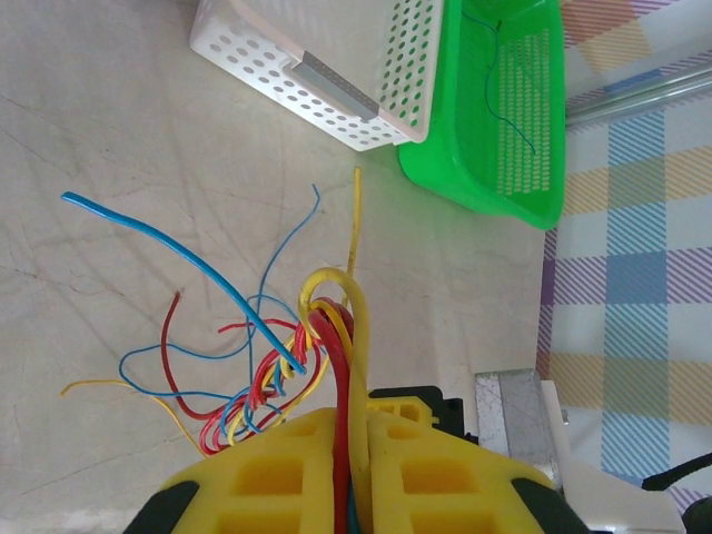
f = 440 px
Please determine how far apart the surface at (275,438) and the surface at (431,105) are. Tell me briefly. I'd say 0.392 m.
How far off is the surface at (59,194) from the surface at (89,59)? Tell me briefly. They're about 0.095 m apart.
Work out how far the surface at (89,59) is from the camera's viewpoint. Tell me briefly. That's 0.289 m.
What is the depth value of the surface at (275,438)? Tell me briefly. Close to 0.076 m.
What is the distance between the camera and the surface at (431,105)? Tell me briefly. Roughly 0.410 m from the viewpoint.
